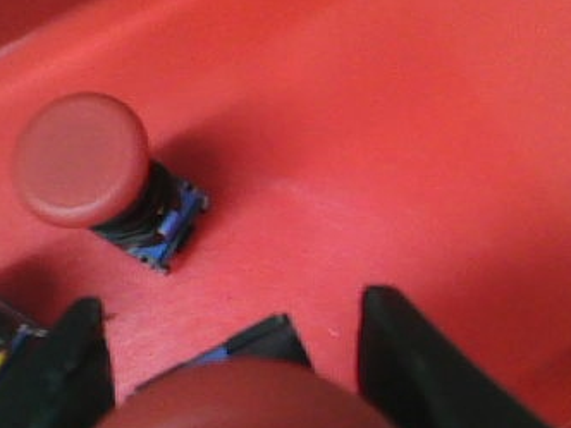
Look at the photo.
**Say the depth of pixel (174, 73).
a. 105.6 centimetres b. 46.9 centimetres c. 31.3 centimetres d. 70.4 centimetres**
c

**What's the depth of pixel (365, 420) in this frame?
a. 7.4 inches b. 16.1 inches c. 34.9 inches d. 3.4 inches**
d

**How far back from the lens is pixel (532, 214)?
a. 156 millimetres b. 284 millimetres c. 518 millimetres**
b

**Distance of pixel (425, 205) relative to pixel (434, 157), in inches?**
0.7 inches

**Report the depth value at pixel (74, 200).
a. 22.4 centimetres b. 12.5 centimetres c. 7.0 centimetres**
a

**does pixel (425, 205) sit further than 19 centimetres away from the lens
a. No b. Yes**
b

